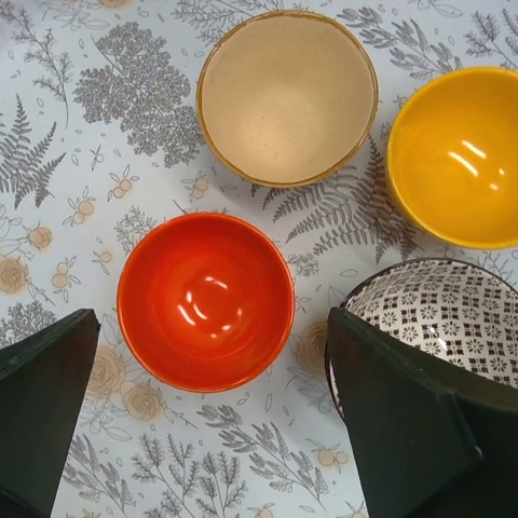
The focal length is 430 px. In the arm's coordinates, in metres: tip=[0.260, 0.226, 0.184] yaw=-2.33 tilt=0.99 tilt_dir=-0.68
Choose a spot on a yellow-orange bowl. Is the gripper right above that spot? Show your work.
Yellow-orange bowl: pixel (475, 142)
Going straight down, the gripper lands at: (239, 316)
Error right in the image ≈ 0.159 m
Error up in the image ≈ 0.116 m
Image right, in the arm's axes = (cos(yaw), sin(yaw)) = (cos(-2.33), sin(-2.33)) = (-0.688, -0.725)
Image up, in the arm's axes = (-sin(yaw), cos(yaw)) = (0.725, -0.688)
Move = error right · image right + error up · image up = 0.159 · (-0.688, -0.725) + 0.116 · (0.725, -0.688) = (-0.025, -0.195) m
Goal = tip + move = (0.260, 0.226) + (-0.025, -0.195) = (0.235, 0.031) m
Length of the move = √((-0.025)² + (-0.195)²) = 0.197 m
Lined up (within 0.02 m)? 0.197 ≥ 0.02, so no
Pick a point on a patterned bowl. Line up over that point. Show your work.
Patterned bowl: pixel (448, 308)
Going straight down, the gripper lands at: (239, 316)
Error right in the image ≈ 0.132 m
Error up in the image ≈ 0.006 m
Image right, in the arm's axes = (cos(yaw), sin(yaw)) = (cos(-2.33), sin(-2.33)) = (-0.688, -0.725)
Image up, in the arm's axes = (-sin(yaw), cos(yaw)) = (0.725, -0.688)
Move = error right · image right + error up · image up = 0.132 · (-0.688, -0.725) + 0.006 · (0.725, -0.688) = (-0.086, -0.100) m
Goal = tip + move = (0.260, 0.226) + (-0.086, -0.100) = (0.174, 0.126) m
Length of the move = √((-0.086)² + (-0.100)²) = 0.132 m
Lined up to begin with (within 0.02 m)? 0.132 ≥ 0.02, so no
